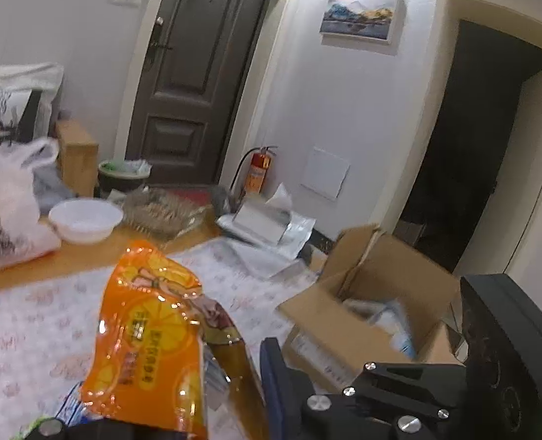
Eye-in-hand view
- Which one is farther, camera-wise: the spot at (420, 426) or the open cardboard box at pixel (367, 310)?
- The open cardboard box at pixel (367, 310)
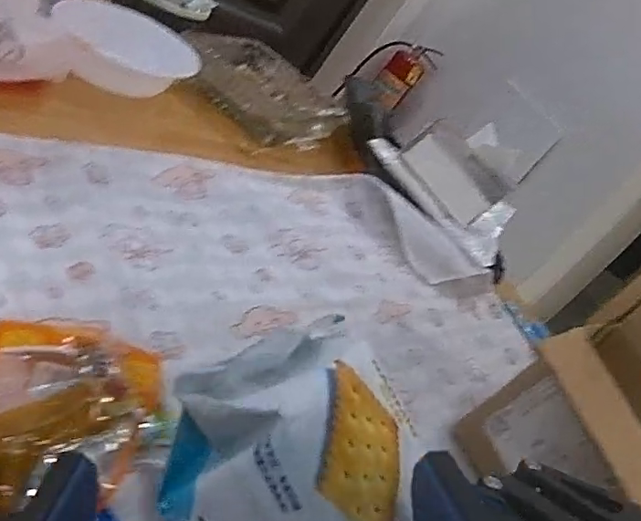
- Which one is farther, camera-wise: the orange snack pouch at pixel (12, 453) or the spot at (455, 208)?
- The spot at (455, 208)
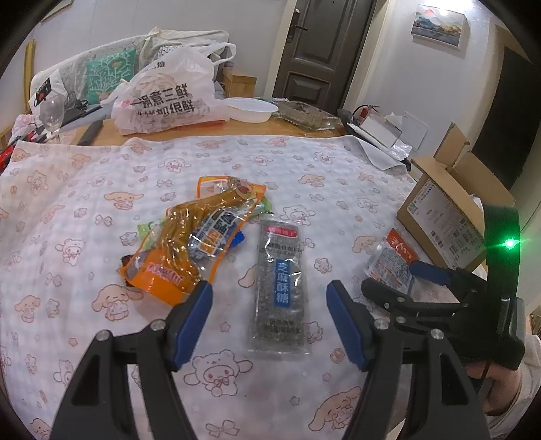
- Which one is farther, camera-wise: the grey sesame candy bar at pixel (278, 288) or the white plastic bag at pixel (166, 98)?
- The white plastic bag
